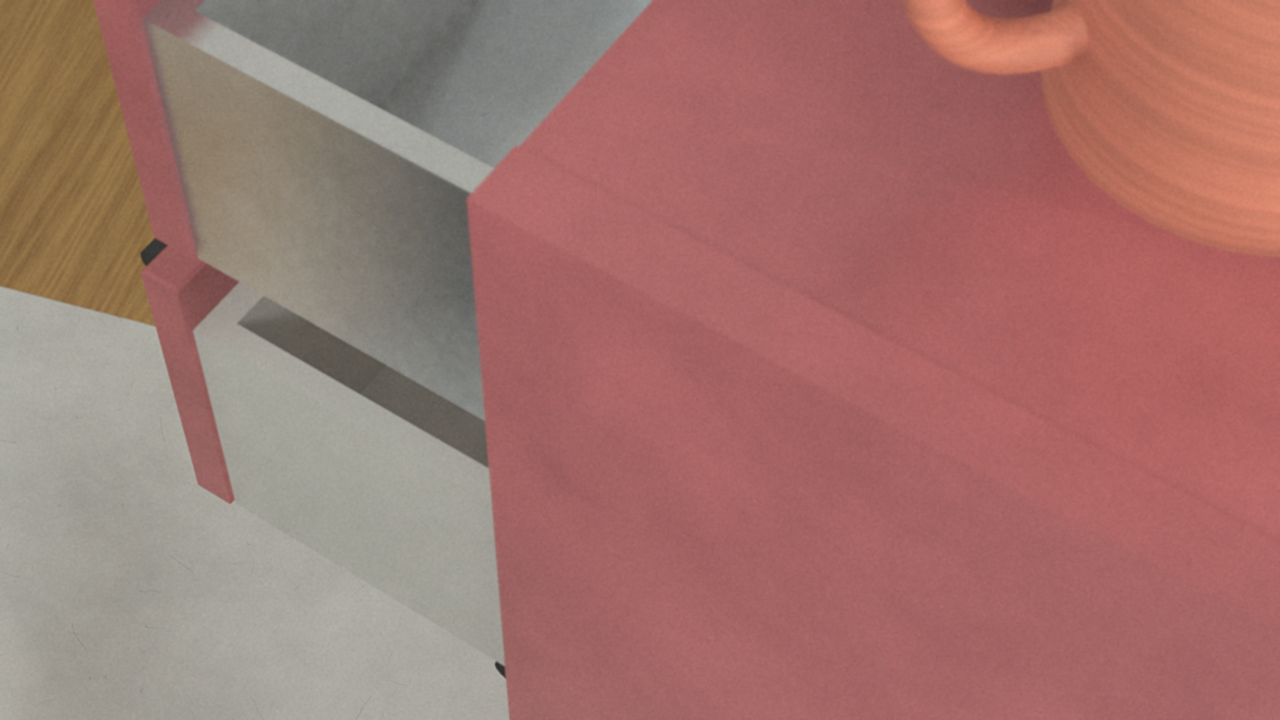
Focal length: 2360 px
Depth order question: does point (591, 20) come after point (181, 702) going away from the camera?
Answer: nope
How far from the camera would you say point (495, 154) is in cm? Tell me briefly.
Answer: About 59.4 cm.
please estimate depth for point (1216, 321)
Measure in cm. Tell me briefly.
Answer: Looks like 41.9 cm.
